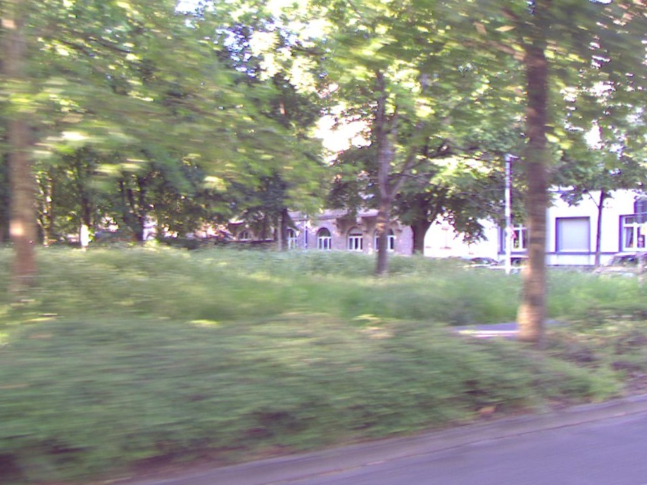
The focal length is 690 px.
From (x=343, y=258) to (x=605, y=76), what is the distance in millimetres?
12491

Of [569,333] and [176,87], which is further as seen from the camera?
[176,87]

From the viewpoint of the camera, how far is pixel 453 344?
6.41m

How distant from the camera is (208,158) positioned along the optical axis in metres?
9.28

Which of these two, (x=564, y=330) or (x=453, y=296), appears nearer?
(x=564, y=330)

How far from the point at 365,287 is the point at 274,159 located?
13.0 feet

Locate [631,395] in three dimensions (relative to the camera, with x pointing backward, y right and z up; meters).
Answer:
(-7.65, 3.15, -1.53)

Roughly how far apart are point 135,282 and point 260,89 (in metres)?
4.10

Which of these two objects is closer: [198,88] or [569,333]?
[569,333]

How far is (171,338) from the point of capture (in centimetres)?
590

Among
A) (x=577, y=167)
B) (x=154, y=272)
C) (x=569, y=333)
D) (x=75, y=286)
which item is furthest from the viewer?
(x=577, y=167)

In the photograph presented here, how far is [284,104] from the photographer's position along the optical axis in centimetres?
3205

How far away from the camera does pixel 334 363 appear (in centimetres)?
574

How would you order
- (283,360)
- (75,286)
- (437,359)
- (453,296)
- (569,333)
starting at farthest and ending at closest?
1. (453,296)
2. (75,286)
3. (569,333)
4. (437,359)
5. (283,360)

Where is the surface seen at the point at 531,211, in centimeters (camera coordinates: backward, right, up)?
(-913, 258, 38)

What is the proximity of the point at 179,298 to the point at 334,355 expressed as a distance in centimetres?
612

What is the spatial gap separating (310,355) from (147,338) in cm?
134

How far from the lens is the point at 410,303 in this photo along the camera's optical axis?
1371 centimetres

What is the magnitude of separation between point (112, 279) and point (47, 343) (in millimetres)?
6554

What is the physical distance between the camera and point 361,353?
6.09m

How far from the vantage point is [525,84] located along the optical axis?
30.1 feet

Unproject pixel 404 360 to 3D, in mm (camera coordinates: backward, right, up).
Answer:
(-6150, 682, -987)

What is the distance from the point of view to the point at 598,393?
755 centimetres
